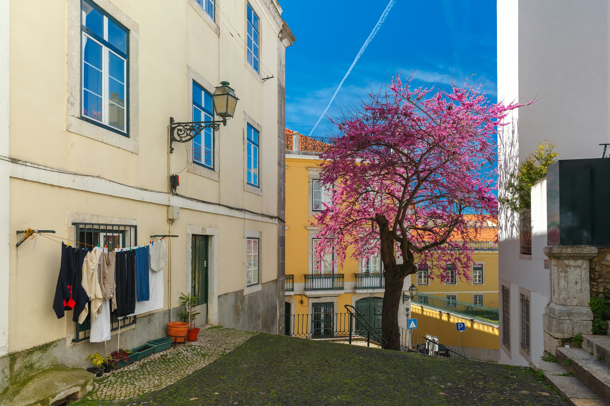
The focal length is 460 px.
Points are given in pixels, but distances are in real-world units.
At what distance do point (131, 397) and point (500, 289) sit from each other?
10.5 m

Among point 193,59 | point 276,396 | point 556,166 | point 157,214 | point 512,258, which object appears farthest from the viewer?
point 512,258

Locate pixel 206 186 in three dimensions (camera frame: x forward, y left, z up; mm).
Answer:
(8633, 1839, 300)

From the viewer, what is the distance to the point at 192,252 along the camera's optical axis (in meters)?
8.41

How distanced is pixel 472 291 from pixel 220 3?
1048 inches

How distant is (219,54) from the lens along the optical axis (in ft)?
30.6

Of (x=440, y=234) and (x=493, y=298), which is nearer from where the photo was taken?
(x=440, y=234)

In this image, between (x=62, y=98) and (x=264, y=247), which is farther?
(x=264, y=247)

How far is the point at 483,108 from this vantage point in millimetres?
11398

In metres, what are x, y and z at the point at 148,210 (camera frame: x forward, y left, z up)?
(6.75, 2.27, -0.10)

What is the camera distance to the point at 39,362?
466cm

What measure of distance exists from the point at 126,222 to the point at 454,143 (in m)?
7.93

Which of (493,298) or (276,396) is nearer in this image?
(276,396)

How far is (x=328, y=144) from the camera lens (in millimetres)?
16156

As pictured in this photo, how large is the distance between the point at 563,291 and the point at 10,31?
21.7 feet

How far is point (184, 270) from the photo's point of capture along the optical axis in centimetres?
782

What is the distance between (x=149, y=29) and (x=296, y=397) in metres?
5.43

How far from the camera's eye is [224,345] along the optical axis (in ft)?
24.6

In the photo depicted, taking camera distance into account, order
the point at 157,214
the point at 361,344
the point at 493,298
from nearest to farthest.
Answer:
the point at 157,214, the point at 361,344, the point at 493,298

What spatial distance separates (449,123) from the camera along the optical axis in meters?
11.2

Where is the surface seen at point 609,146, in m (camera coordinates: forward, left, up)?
(9.73, -6.40, 1.18)

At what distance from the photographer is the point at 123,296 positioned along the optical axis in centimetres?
575

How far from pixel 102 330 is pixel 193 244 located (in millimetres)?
3231
